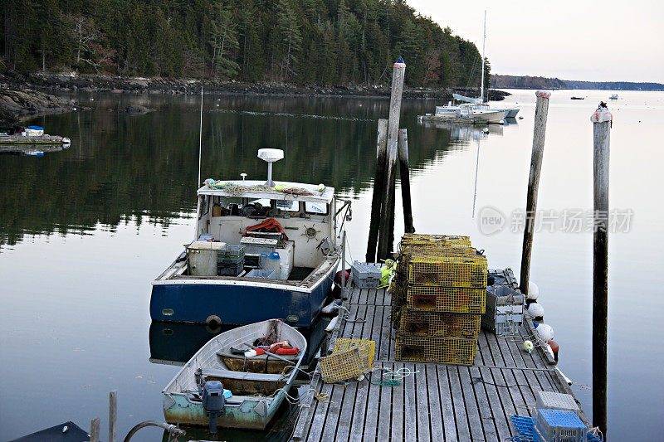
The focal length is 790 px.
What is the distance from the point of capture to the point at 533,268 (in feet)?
64.6

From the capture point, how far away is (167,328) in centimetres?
1342

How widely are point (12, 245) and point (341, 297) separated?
9.03 m

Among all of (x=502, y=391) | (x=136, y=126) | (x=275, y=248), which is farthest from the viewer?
(x=136, y=126)

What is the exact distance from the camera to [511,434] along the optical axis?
8.31m

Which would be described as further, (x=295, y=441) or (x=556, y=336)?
(x=556, y=336)

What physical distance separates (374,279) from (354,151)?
28.4m

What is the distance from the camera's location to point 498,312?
11.6 m

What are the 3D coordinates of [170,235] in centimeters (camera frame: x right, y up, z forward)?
(-417, -39, 2053)

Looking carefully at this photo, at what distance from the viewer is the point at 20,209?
22906 mm

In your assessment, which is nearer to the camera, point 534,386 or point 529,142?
point 534,386

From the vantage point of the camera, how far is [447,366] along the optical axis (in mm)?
10219

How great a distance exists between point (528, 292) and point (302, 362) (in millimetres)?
5504

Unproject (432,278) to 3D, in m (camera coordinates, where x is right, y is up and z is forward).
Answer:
(1.27, -0.72, 10.00)

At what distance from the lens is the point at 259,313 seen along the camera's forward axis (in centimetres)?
1291

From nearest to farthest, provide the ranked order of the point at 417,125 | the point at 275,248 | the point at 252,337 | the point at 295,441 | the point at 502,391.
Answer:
1. the point at 295,441
2. the point at 502,391
3. the point at 252,337
4. the point at 275,248
5. the point at 417,125

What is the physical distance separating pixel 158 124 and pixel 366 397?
43.4 meters

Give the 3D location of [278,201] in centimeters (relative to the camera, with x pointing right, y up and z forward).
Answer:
(-106, 38, 1566)

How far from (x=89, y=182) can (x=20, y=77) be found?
52.0m

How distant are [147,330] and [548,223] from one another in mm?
17021

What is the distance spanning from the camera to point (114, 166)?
106 ft

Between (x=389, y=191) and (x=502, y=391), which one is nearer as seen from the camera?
(x=502, y=391)

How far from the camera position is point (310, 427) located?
27.5ft
